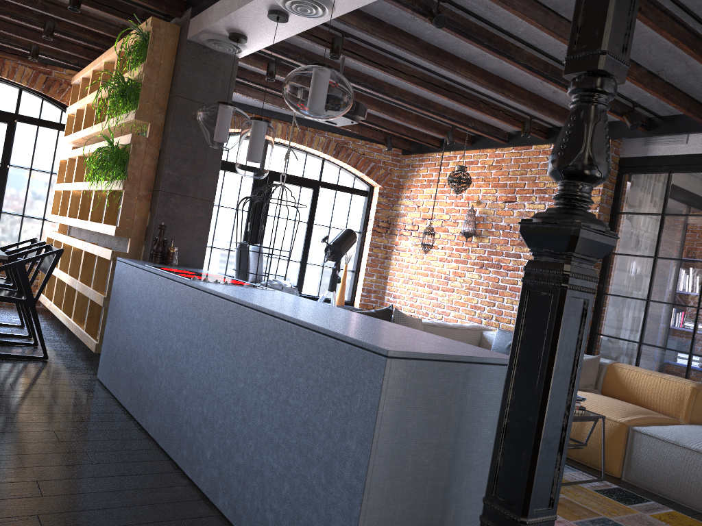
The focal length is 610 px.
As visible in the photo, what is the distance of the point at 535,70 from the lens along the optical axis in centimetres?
427

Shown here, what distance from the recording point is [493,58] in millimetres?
4458

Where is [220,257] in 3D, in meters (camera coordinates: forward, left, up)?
(44.42, 9.54, 0.71)

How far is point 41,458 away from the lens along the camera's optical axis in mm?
2642

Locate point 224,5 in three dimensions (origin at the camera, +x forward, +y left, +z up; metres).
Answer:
(3.73, 0.78, 1.60)

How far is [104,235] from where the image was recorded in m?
5.32

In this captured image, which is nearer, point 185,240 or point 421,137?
point 185,240

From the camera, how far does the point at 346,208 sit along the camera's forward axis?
45.5m

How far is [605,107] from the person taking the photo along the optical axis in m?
1.67

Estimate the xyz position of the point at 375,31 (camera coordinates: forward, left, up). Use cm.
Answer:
(409, -16, 159)

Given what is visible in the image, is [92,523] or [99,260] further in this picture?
[99,260]

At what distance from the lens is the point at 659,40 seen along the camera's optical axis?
3.71 metres

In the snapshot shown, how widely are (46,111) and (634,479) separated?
4348cm

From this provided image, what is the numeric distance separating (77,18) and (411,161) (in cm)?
416

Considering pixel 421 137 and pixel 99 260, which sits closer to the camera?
pixel 99 260

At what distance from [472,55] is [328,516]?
364cm

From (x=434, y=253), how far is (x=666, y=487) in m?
3.94

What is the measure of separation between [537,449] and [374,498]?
476 mm

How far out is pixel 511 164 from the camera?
640cm

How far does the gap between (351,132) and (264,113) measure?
3.64ft

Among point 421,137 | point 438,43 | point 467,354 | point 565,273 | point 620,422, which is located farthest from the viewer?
point 421,137

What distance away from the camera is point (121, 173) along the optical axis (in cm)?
436

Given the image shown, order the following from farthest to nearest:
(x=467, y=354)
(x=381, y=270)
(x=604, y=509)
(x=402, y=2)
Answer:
(x=381, y=270) > (x=402, y=2) > (x=604, y=509) > (x=467, y=354)
